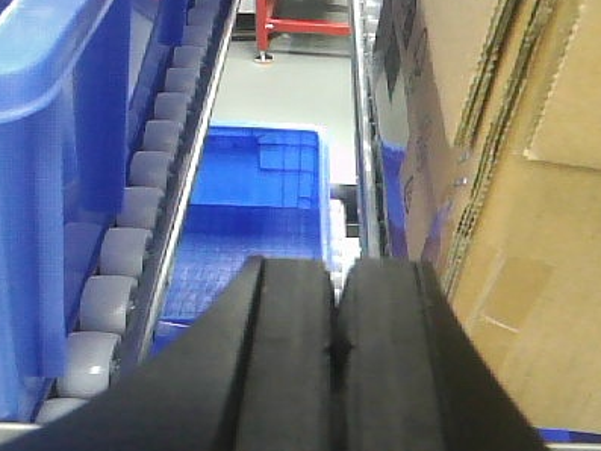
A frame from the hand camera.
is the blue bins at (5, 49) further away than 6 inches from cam Yes.
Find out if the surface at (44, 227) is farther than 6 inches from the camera Yes.
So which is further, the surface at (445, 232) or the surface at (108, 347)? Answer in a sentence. The more distant is the surface at (108, 347).
